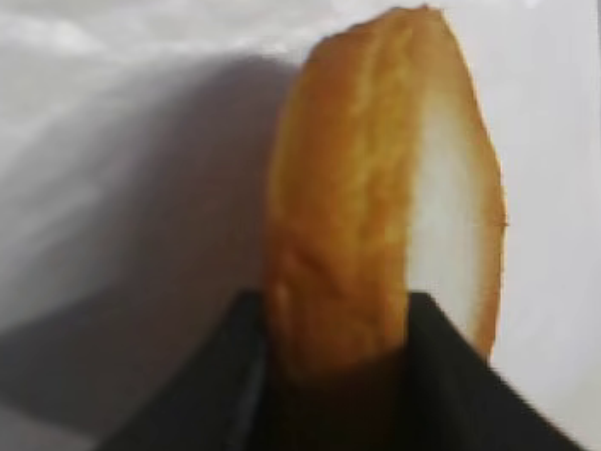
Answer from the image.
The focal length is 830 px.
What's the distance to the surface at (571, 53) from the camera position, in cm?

Roughly 20.2 centimetres.

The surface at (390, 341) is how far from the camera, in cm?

Roughly 9.9 centimetres.

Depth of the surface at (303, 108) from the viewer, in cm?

Roughly 10.8 centimetres.

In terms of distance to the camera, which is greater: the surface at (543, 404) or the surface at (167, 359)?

The surface at (543, 404).

